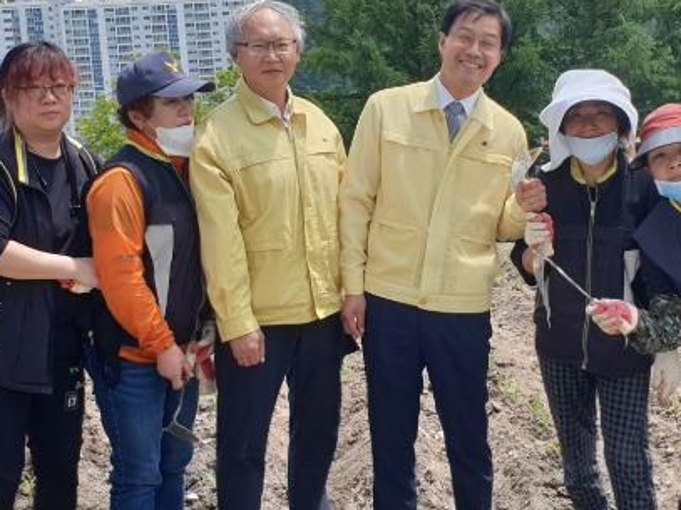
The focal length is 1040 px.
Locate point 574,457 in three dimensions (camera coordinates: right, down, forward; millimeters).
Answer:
(688, 594, 3007)

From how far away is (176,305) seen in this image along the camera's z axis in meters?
2.84

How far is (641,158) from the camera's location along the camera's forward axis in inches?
108

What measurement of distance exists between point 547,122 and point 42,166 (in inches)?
53.6

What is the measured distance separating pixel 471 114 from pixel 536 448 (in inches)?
76.3

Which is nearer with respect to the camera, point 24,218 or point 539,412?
point 24,218

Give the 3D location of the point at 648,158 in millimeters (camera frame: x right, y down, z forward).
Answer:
(819, -258, 2713)

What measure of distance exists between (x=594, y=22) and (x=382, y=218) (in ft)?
83.1

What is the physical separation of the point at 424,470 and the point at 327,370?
1.31 meters

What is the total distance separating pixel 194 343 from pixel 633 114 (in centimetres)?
134

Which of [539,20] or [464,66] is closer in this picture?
[464,66]

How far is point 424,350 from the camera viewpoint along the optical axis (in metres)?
2.90

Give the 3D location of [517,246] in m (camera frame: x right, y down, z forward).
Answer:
(0.52, -0.02, 3.03)

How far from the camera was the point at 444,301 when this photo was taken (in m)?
2.84

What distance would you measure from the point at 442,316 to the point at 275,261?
0.49 meters

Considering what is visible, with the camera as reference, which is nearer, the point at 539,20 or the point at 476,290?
the point at 476,290

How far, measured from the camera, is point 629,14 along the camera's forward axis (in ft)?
85.1

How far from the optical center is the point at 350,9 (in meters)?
25.4

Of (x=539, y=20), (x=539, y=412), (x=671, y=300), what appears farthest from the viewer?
(x=539, y=20)

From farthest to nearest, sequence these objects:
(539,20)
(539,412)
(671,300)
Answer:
(539,20) > (539,412) > (671,300)

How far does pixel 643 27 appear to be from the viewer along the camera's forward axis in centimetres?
2630

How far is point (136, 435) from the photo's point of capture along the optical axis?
9.38 ft

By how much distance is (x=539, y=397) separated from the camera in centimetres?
510
